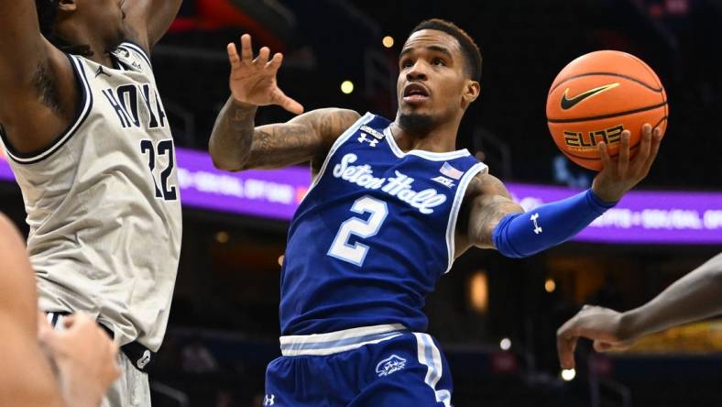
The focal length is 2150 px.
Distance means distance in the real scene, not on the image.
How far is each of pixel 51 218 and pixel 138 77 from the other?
0.83m

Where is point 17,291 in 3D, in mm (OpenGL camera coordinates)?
(-552, -141, -3465)

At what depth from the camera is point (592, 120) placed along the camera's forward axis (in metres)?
7.76

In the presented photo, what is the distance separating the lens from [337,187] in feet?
29.3

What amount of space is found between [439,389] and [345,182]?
108 centimetres

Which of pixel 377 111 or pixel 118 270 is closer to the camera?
pixel 118 270

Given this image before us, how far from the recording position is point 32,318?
11.6 feet

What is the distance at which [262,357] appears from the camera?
97.9ft

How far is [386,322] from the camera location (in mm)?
8328

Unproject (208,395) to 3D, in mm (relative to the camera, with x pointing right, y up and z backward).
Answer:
(-1581, -1989, -22328)

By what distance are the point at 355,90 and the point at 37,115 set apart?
24.5m

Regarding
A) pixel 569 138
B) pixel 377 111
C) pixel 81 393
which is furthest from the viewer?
pixel 377 111

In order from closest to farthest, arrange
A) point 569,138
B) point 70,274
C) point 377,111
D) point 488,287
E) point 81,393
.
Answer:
point 81,393 < point 70,274 < point 569,138 < point 377,111 < point 488,287

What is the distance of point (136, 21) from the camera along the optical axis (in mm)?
8297

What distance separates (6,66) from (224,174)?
19.4 m

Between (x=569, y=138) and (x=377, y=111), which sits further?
(x=377, y=111)

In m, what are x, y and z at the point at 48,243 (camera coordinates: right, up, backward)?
(-0.97, -0.12, -6.70)

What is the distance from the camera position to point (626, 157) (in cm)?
737

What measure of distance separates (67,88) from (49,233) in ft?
1.54

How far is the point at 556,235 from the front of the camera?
7945 mm

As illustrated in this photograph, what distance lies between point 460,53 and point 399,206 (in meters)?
1.08

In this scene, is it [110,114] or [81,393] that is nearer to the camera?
[81,393]

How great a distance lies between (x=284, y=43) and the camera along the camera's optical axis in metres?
31.1
